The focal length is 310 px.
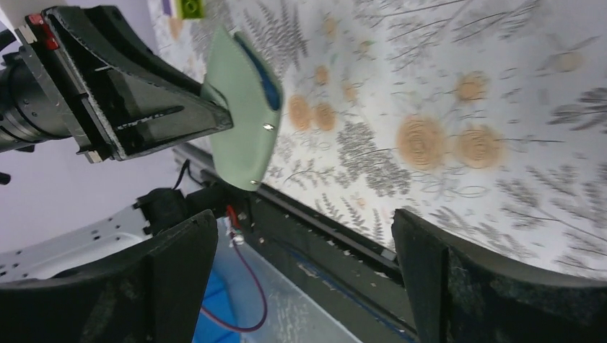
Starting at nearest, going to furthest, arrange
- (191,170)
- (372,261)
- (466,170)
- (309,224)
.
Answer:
(466,170) < (372,261) < (309,224) < (191,170)

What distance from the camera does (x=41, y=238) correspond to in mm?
682

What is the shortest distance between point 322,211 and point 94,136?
0.758 ft

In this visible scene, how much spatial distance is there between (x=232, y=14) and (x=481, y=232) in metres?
0.36

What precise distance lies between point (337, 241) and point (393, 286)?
0.279ft

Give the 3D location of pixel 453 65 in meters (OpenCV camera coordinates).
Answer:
(0.095, -0.067, 0.196)

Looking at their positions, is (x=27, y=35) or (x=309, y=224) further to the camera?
(x=309, y=224)

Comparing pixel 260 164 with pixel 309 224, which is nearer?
pixel 260 164

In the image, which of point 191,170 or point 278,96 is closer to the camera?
point 278,96

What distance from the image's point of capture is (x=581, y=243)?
16.9 centimetres

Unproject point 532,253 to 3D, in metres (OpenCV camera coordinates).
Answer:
(0.144, 0.051, 0.192)

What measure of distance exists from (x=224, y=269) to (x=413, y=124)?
67.0cm

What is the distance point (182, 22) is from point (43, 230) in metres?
0.55

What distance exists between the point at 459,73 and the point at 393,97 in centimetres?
5.2

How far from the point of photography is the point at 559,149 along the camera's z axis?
16.5 centimetres

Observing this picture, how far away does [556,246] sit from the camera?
0.590ft

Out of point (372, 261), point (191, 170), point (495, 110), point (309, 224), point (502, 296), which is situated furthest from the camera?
point (191, 170)

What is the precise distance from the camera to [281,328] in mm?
584

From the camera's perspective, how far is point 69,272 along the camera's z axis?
0.08 metres

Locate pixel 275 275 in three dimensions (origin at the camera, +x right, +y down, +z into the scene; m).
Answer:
(-0.047, 0.176, 0.524)

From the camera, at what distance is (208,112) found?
0.733 ft

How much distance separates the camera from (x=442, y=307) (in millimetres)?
94

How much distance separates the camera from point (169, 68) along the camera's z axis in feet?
0.78
